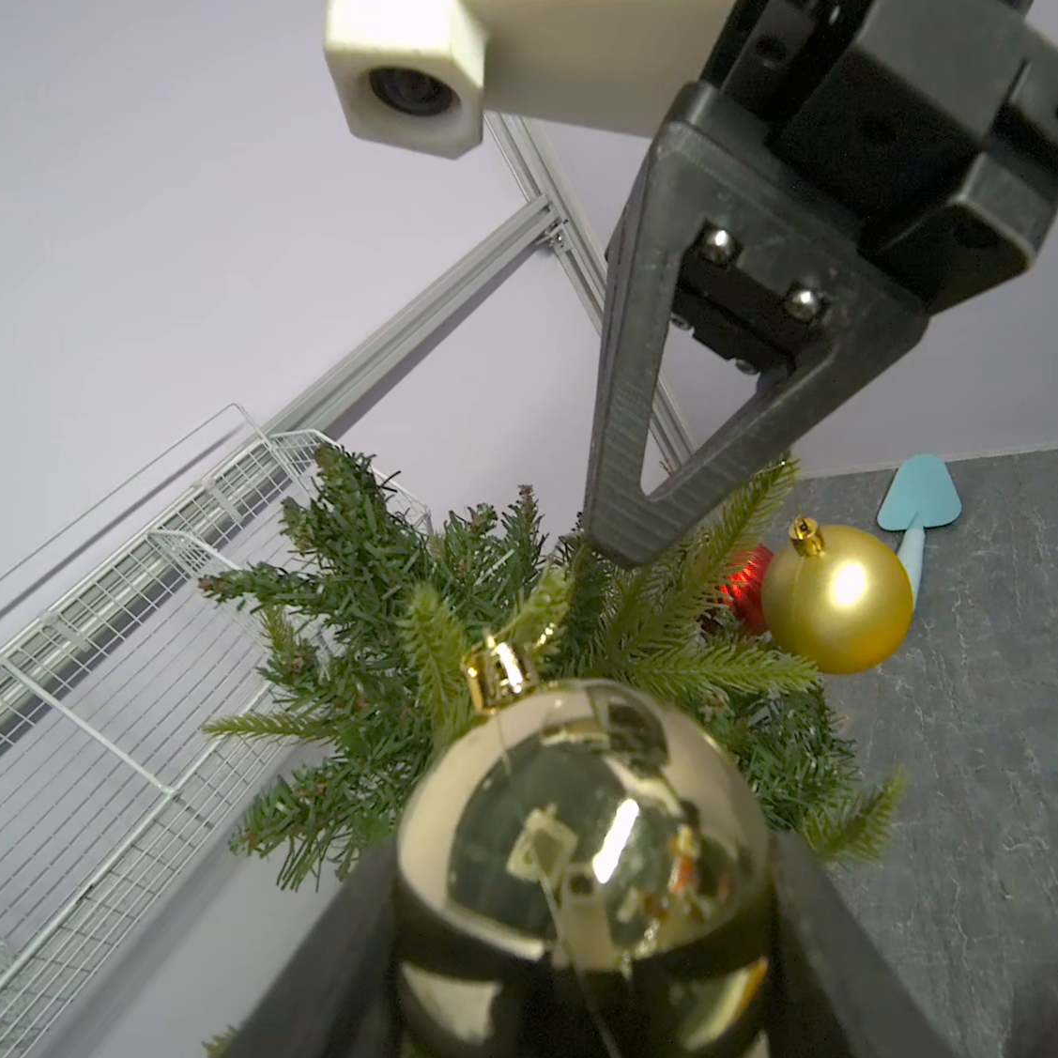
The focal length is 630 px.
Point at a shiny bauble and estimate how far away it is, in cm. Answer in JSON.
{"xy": [583, 898], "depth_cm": 6.7}
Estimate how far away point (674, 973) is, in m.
0.065
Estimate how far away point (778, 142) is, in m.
0.116
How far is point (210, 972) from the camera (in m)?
0.486
